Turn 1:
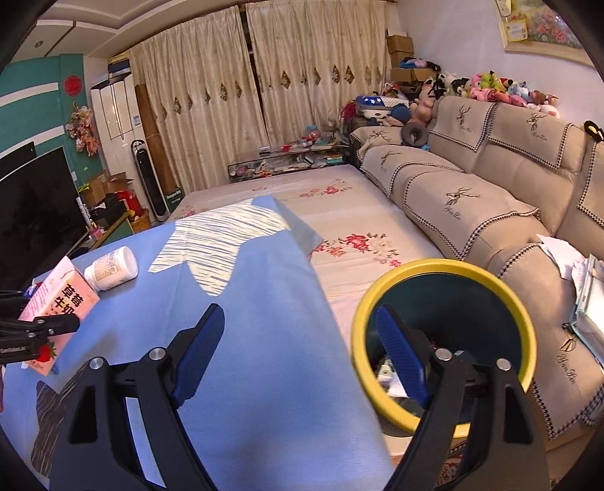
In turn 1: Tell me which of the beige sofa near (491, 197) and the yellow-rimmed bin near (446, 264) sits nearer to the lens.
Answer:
The yellow-rimmed bin
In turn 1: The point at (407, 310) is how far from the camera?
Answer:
12.0 inches
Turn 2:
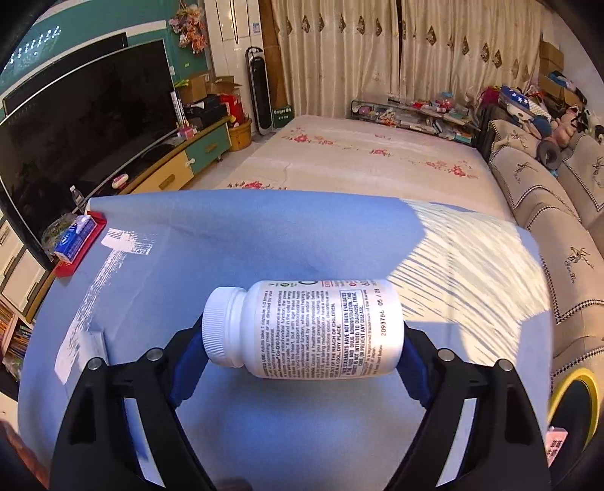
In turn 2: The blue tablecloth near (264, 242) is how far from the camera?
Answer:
8.1 inches
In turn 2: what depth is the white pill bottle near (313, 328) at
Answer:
3.2 inches
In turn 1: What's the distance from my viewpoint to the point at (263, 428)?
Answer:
4.7 inches
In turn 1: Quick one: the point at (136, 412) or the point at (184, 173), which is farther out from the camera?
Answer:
The point at (184, 173)
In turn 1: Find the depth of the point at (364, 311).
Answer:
9.4 inches
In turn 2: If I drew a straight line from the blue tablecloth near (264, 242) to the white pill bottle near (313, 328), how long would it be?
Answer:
5.2 inches
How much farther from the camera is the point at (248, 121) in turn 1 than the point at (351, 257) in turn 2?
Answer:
85.6 inches
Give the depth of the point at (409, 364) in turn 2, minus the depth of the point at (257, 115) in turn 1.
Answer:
-88.5 inches
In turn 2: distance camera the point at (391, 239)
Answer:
7.3 inches
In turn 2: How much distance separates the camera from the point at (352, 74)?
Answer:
73.2 inches
